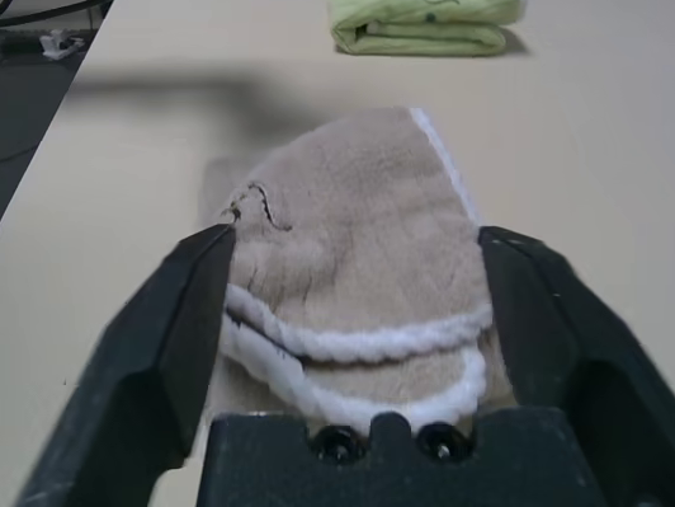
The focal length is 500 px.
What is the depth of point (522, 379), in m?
0.101
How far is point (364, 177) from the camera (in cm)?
23.0
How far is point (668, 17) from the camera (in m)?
0.615
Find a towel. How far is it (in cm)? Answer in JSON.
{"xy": [383, 12], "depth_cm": 47.5}
